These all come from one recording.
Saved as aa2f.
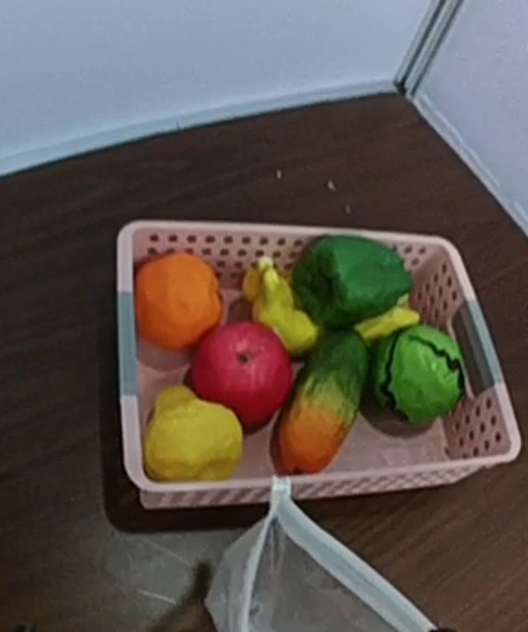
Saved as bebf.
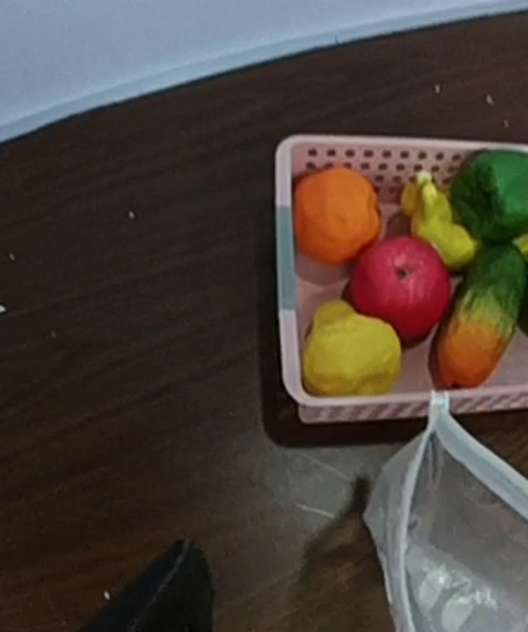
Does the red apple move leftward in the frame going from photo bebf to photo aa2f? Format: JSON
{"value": "yes"}
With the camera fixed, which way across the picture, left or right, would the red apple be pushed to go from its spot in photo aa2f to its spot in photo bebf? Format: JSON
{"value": "right"}
